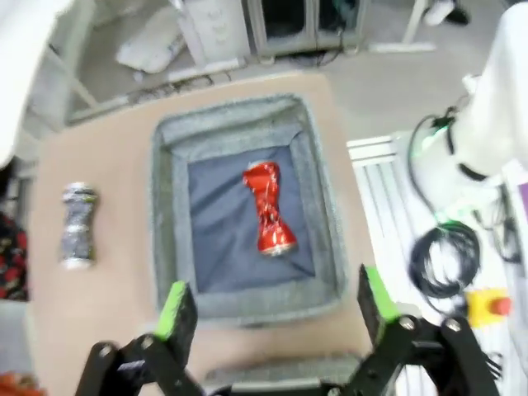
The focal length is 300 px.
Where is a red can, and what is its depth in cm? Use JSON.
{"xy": [266, 206], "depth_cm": 37.3}
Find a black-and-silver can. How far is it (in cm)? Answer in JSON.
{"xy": [78, 224], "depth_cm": 40.2}
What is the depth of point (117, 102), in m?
1.572
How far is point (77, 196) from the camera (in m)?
0.408
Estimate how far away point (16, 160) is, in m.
1.532
